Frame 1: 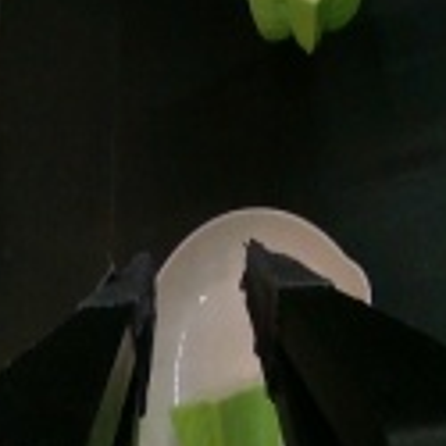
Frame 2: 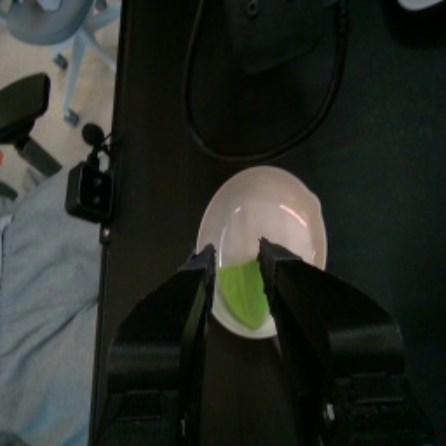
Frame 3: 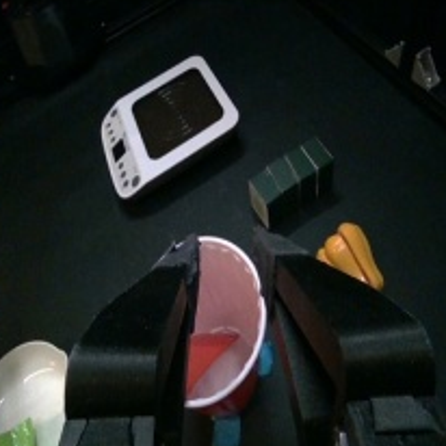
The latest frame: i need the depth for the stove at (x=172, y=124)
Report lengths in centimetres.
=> approx. 50.2 centimetres
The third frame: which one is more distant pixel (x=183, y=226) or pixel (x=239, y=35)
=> pixel (x=239, y=35)
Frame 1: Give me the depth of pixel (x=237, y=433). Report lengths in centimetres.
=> approx. 28.0 centimetres
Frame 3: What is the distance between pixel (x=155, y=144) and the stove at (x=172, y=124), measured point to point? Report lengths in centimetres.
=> approx. 3.6 centimetres
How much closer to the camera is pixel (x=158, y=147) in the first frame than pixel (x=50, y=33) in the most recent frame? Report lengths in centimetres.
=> 25.3 centimetres
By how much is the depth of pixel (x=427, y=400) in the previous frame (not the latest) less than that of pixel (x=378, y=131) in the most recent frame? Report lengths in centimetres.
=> 24.6 centimetres
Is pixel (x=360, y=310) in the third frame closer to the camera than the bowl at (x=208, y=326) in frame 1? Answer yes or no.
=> yes
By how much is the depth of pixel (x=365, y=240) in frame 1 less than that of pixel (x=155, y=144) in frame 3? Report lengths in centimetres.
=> 17.0 centimetres
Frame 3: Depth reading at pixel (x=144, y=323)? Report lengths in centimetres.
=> approx. 8.2 centimetres
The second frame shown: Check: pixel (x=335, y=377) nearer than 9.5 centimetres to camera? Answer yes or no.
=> yes
